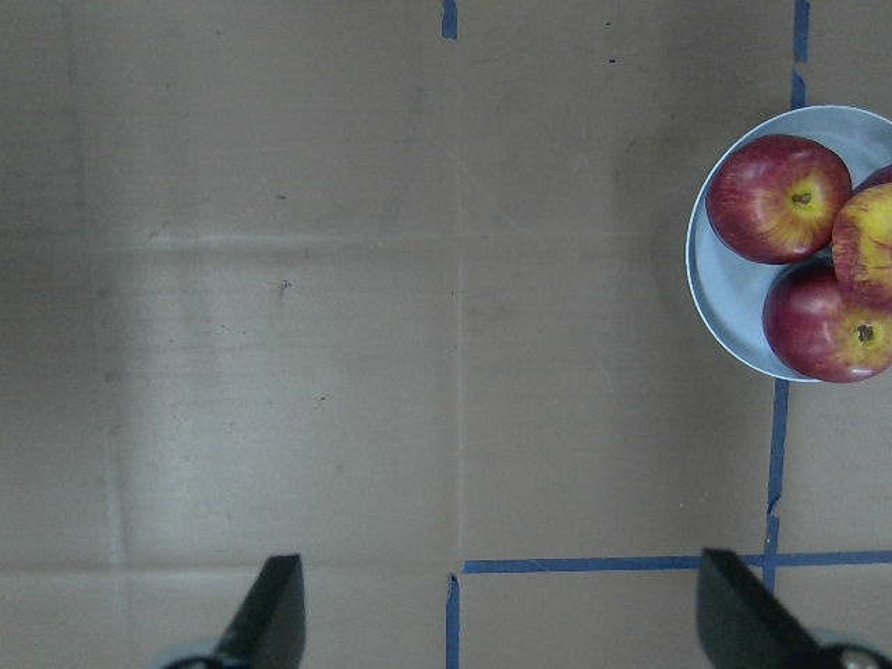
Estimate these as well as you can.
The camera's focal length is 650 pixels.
How far is the plate at (729, 285) from the apple at (775, 195)?
a: 3 inches
b: 7 inches
c: 2 inches
a
From this photo, how wide is the apple at (775, 195)?
a: 3 inches
b: 2 inches
a
Which object lies further away from the lens, the plate or the apple at (775, 195)?
a: the plate
b: the apple
a
